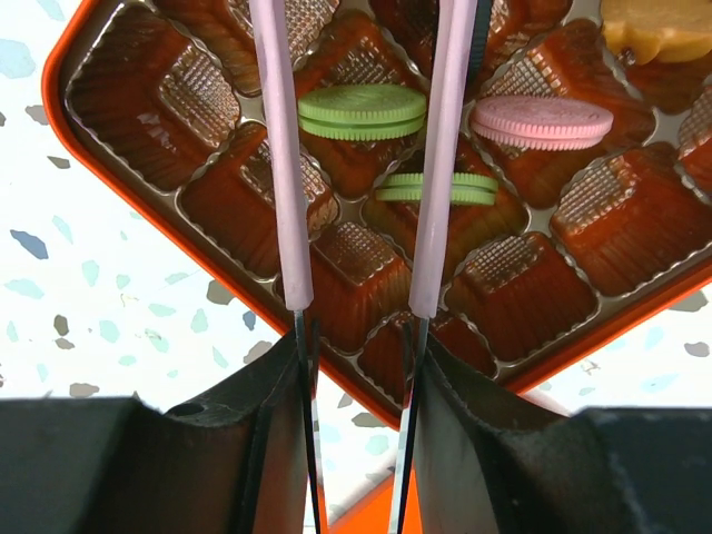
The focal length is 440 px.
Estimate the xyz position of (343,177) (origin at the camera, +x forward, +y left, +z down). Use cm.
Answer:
(14.7, 0.7, -3.2)

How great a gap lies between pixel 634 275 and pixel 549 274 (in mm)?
36

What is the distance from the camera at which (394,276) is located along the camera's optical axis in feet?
0.632

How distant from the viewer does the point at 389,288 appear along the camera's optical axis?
0.187 metres

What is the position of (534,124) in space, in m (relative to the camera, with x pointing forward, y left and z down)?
(0.131, -0.051, -0.045)

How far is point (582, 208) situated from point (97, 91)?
0.186 meters

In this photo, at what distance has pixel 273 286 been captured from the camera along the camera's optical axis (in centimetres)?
15.6

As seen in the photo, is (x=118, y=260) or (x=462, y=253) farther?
(x=118, y=260)

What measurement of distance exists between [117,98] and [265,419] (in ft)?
0.451

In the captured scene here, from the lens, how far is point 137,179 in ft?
0.459

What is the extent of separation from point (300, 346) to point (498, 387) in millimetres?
49

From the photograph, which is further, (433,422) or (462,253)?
(462,253)

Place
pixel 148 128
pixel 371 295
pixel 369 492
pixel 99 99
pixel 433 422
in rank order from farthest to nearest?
pixel 369 492
pixel 371 295
pixel 148 128
pixel 99 99
pixel 433 422

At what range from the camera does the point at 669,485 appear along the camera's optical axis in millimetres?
30

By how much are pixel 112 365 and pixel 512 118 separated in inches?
9.50

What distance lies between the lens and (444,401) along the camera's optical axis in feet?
0.260

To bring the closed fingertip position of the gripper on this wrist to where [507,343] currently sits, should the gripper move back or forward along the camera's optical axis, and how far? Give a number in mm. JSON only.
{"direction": "forward", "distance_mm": 22}

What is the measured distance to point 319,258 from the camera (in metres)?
0.196

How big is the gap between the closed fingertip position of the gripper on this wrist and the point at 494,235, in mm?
56

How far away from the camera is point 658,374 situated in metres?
0.223

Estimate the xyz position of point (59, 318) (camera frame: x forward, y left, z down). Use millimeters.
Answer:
(234, 165, 24)

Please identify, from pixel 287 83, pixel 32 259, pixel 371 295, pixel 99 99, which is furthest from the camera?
pixel 32 259

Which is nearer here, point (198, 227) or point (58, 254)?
point (198, 227)

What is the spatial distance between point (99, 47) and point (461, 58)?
104 millimetres

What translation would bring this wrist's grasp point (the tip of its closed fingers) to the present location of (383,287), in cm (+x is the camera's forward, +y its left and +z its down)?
(4.4, -0.9, -1.2)

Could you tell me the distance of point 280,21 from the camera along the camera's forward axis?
0.308 ft

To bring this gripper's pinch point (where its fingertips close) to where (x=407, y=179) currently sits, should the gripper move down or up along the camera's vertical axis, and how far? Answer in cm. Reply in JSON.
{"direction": "up", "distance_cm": 4.9}
